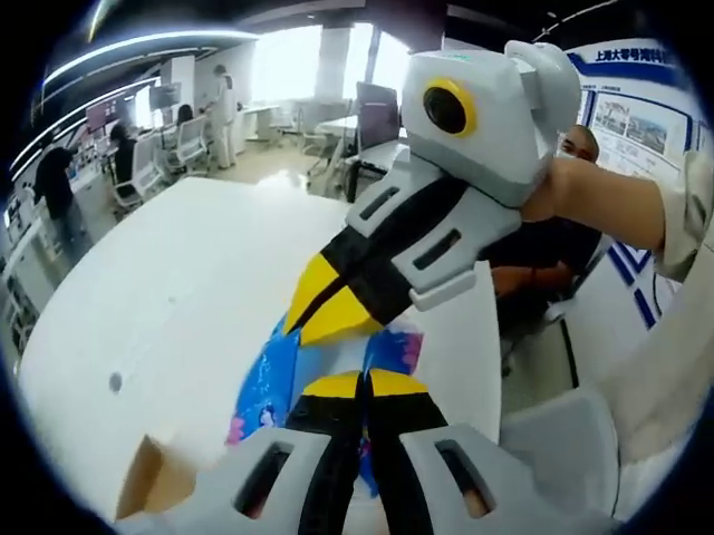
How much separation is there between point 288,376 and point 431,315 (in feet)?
1.099

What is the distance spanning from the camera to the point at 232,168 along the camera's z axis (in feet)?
9.239

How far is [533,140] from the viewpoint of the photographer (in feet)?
0.211

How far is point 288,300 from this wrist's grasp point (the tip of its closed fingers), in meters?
0.291

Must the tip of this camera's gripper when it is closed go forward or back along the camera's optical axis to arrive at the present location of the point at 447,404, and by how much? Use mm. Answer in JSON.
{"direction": "forward", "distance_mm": 155}

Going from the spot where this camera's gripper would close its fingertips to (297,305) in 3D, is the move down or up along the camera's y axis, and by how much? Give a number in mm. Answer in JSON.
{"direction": "up", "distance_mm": 30}

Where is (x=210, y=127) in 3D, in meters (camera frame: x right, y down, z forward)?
(-2.190, -1.949, 2.363)

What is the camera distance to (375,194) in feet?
0.426

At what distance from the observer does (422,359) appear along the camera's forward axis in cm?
33.3

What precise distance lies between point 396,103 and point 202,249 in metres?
0.835

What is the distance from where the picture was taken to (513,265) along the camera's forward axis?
2.254 feet

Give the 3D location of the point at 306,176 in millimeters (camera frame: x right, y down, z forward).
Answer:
(-734, -1103, 2715)

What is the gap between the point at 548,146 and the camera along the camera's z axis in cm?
6.8

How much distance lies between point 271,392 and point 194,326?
32.7cm

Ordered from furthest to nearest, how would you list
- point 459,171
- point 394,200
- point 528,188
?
point 394,200, point 459,171, point 528,188

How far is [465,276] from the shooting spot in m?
0.097

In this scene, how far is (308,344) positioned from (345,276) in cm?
3.9

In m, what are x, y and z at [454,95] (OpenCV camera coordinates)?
(0.034, -0.065, 0.068)

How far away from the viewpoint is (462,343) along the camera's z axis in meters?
0.358

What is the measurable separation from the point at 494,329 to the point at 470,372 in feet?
0.376

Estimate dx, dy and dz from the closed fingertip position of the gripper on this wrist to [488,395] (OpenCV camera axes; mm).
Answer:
(192, 150, 164)

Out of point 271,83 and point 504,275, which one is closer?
point 504,275

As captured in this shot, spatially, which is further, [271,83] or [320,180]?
[271,83]

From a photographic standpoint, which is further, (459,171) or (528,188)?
(459,171)

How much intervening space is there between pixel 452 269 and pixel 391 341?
52 millimetres

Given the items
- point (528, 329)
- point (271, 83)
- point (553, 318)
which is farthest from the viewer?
point (271, 83)

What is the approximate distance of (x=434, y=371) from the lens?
1.043ft
